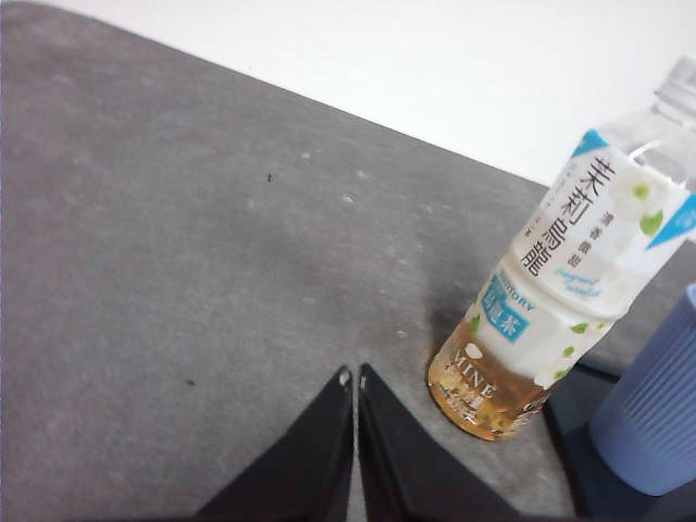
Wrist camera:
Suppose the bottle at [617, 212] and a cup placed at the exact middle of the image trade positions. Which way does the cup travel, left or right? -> right
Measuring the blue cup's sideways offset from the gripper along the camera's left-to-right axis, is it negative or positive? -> positive
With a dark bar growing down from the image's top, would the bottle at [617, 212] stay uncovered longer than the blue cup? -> no
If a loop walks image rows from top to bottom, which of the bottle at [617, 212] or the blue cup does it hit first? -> the bottle
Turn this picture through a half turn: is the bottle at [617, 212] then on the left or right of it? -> left
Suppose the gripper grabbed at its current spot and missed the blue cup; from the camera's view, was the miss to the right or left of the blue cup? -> left
